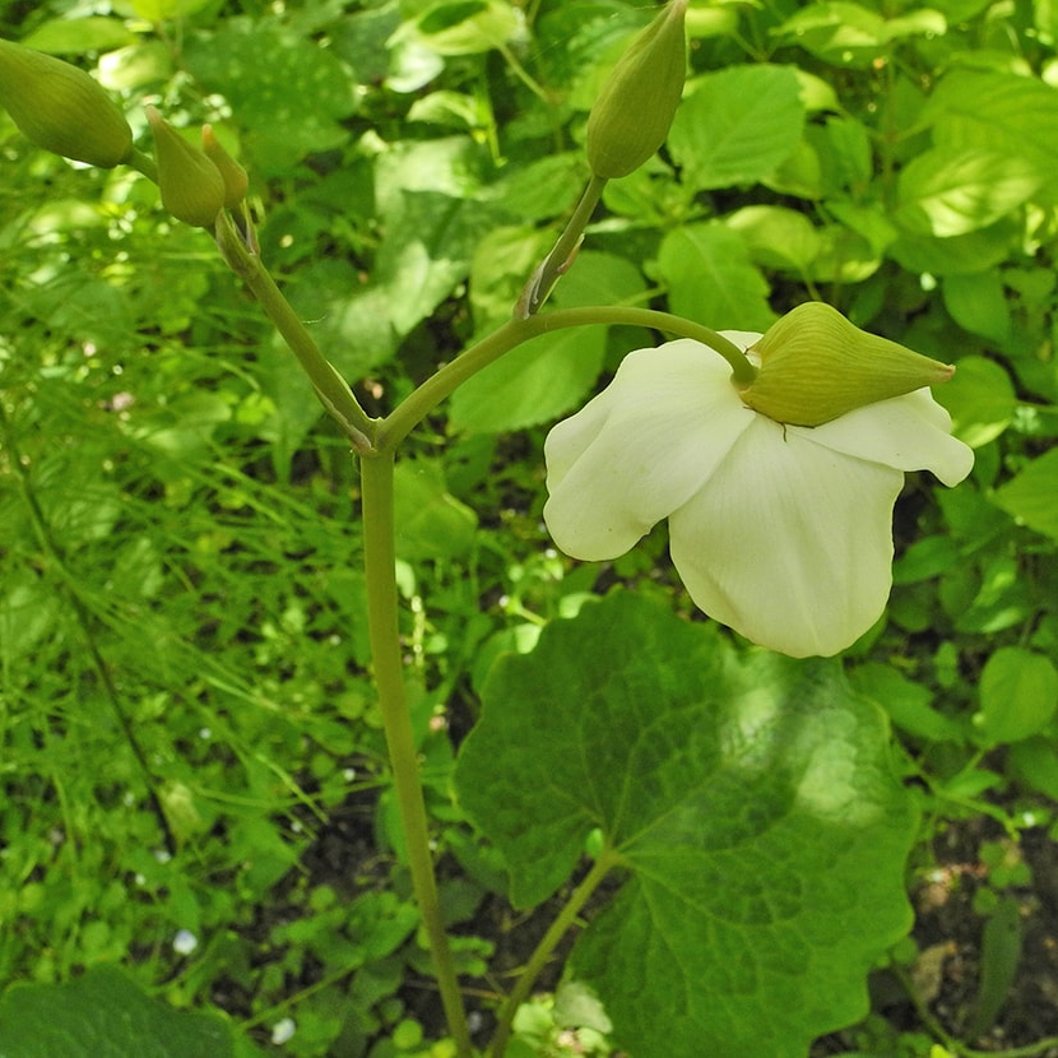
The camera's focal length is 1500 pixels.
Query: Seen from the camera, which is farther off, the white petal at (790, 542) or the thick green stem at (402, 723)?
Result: the thick green stem
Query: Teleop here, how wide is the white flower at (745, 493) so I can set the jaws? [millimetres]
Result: 32 mm
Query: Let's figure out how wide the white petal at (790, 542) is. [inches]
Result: 0.8 in
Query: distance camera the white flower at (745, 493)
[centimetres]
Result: 13.6 cm
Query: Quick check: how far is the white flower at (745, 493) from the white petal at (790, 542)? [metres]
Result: 0.006 m
